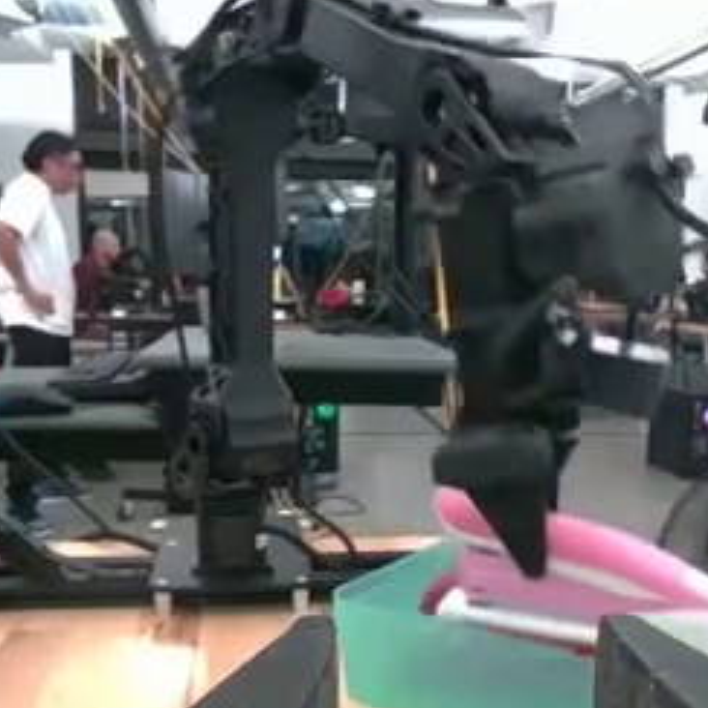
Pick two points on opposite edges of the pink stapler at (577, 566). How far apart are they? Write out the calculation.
True span ~ 7.1 cm
Edges: (560, 643), (588, 521)
Apparent span = sqrt((588 - 560)**2 + (643 - 521)**2) = 125 px
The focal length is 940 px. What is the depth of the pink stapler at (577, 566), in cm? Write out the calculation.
Distance from the camera = focal length * true span / apparent span = 940 * 7.1 / 125 = 53.4 cm
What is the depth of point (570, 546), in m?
0.523
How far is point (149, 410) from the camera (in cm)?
126.4
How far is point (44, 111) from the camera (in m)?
5.115
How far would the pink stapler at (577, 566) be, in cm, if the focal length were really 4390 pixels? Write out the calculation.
Distance from the camera = focal length * true span / apparent span = 4390 * 7.1 / 125 = 249.4 cm
